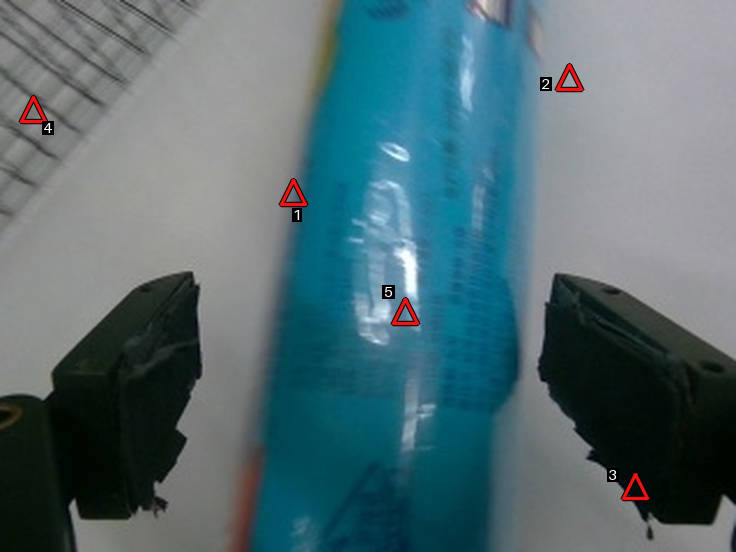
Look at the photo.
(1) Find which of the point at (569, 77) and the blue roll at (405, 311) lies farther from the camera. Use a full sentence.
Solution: From the camera's viewpoint, the farther of the point at (569, 77) and the blue roll at (405, 311) is the point at (569, 77).
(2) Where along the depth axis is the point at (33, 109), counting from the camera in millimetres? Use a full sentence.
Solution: The estimated depth of the point at (33, 109) from the camera is 180 mm.
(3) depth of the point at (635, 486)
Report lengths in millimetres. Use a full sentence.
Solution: The depth of the point at (635, 486) is 77 mm.
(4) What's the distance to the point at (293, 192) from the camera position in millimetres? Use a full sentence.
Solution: The z-distance from the camera to the point at (293, 192) is 160 mm.
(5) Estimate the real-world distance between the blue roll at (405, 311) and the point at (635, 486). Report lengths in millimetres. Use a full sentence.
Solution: The actual distance between the blue roll at (405, 311) and the point at (635, 486) is close to 45 mm.
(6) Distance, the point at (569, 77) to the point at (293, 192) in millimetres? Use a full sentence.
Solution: The direct distance between the point at (569, 77) and the point at (293, 192) works out to 93 mm.
